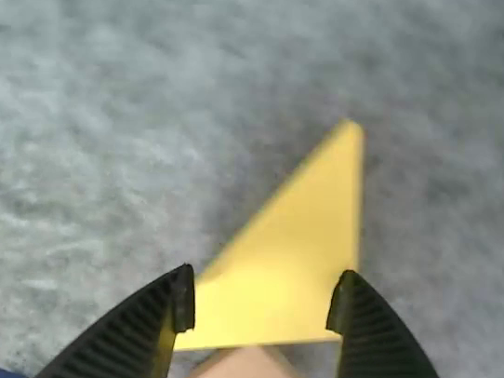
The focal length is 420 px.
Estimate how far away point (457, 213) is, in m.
0.13
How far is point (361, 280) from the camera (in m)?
0.12
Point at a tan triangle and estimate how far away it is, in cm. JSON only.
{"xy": [247, 373], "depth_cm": 15.2}
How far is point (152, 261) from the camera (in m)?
0.14
